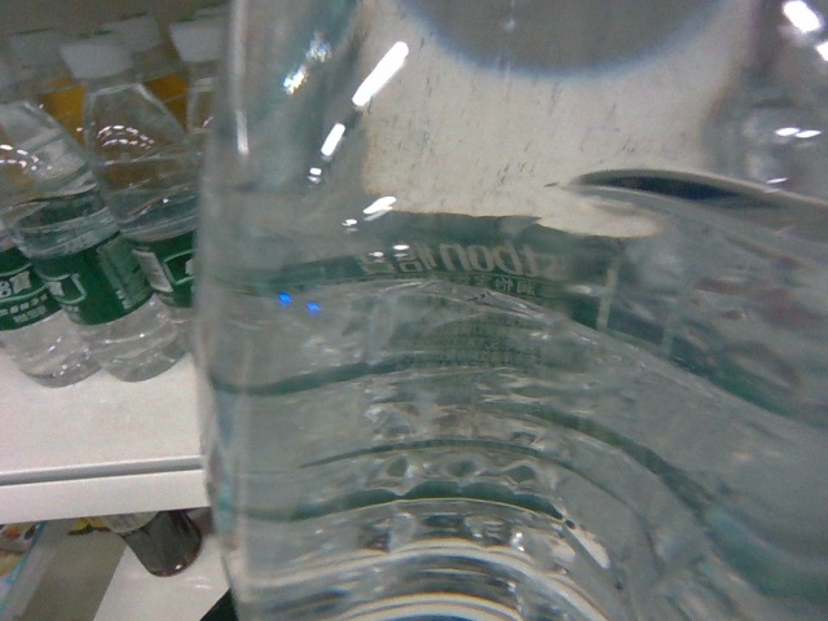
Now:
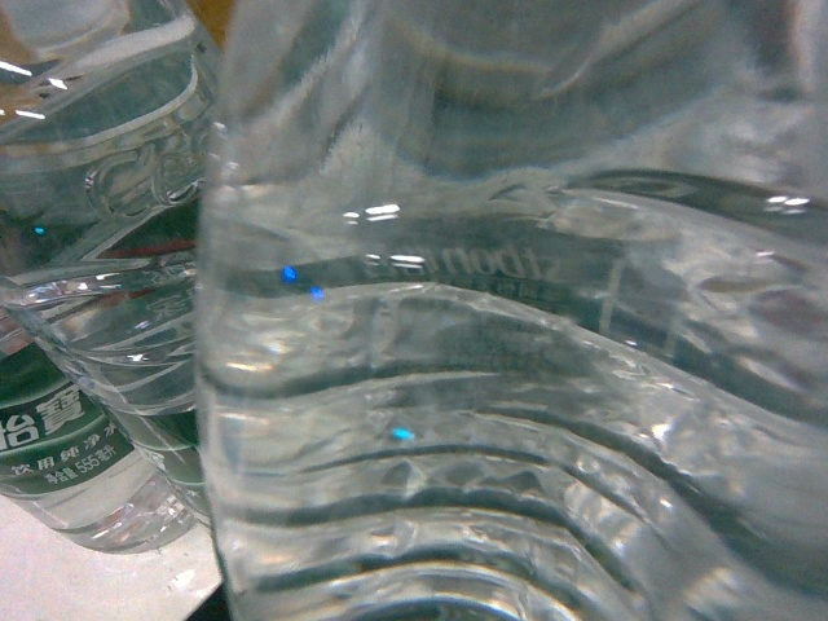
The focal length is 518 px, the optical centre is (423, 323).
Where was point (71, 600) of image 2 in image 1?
[27, 406]
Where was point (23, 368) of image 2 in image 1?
[5, 257]
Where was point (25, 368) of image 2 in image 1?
[5, 257]
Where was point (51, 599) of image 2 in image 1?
[16, 406]
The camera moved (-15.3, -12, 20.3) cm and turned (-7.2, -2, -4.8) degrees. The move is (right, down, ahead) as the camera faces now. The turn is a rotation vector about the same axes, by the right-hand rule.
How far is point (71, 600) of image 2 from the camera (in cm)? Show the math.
Match in image 1: (27, 406)
Lens distortion: small
Corrected for the turn = (27, 406) rotated by (7.2, 2, 4.8) degrees = (55, 308)
Shift in y = 308 - 600 = -292 px
Pixels from centre = 308 - 323 = -15 px
Depth = (focal length * move down - pixels from centre * move ahead) / shift = (518 * (-12) - (-15) * 20.3) / (-292) = (-6216 - (-304.5)) / (-292) = -5911.5 / (-292) = 20.2 cm
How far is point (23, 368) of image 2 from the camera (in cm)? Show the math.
Match in image 1: (5, 257)
Lens distortion: small
Corrected for the turn = (5, 257) rotated by (7.2, 2, 4.8) degrees = (32, 158)
Shift in y = 158 - 368 = -210 px
Pixels from centre = 158 - 323 = -165 px
Depth = (focal length * move down - pixels from centre * move ahead) / shift = (518 * (-12) - (-165) * 20.3) / (-210) = (-6216 - (-3349.5)) / (-210) = -2866.5 / (-210) = 13.7 cm
